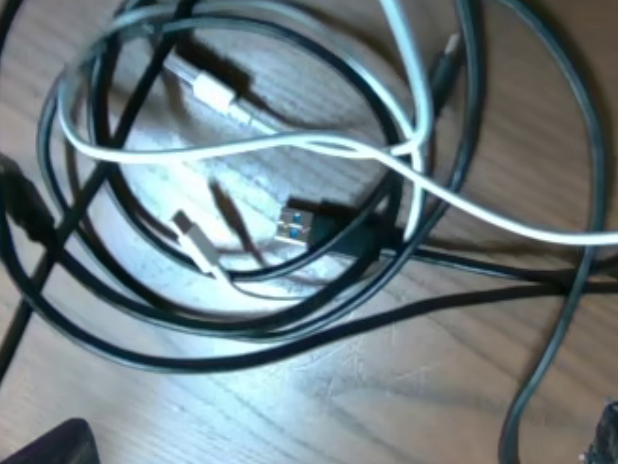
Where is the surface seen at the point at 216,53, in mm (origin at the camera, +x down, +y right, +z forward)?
(-62, -31, 214)

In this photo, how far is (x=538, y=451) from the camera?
0.252 m

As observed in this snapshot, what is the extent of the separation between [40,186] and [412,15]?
16.0cm

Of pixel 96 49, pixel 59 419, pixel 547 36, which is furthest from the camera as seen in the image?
pixel 59 419

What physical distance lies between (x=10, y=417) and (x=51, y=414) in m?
0.025

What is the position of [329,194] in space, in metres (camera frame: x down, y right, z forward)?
(-0.014, 0.008, 0.226)

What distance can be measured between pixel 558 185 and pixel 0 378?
26.9 centimetres

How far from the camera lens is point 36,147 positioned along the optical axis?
0.239 metres

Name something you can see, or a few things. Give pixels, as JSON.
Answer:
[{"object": "white cord", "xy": [485, 216]}]

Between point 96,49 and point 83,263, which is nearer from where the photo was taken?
point 96,49

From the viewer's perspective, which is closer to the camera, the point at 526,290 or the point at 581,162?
the point at 581,162

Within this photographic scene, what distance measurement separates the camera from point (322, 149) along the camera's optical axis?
218mm

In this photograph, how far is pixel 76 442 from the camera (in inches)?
3.67

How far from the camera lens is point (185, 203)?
0.787 feet

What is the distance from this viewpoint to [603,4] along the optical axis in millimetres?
183

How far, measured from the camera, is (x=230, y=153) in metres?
0.224

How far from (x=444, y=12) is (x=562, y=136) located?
56 mm

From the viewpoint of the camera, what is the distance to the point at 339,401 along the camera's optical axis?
0.862 feet
